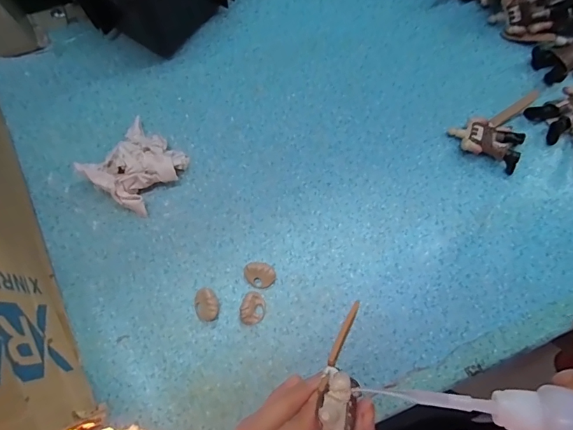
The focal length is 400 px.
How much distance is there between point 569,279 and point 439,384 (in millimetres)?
137

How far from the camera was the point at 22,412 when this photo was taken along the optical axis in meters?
0.205

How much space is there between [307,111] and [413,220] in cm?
13.3

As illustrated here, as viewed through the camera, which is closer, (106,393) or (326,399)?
(326,399)

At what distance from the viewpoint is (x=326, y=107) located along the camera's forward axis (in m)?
0.352

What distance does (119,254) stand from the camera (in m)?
0.319

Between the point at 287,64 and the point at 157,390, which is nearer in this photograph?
the point at 157,390

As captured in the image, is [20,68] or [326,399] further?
[20,68]

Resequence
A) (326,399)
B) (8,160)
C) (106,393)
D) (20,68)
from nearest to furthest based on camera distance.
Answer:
(326,399)
(106,393)
(8,160)
(20,68)

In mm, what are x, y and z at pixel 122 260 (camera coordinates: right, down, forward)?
(-130, 36, 318)

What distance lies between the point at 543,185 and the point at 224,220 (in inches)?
10.56

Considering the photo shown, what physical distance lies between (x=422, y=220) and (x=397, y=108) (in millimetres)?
105

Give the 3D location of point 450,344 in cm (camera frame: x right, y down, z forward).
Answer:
(12.5, 9.9, 29.9)

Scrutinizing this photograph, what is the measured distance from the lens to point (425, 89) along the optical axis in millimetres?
358

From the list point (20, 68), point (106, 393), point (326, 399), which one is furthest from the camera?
point (20, 68)

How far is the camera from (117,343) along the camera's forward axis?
0.986 feet

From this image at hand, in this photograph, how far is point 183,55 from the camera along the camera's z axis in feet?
1.200

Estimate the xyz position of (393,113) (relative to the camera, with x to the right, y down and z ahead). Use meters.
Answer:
(0.096, -0.091, 0.353)

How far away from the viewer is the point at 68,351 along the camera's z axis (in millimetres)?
278

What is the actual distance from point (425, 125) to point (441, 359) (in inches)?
7.71

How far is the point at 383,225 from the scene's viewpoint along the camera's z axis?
32.4 centimetres

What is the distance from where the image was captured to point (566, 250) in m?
0.315

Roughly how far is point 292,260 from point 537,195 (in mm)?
212
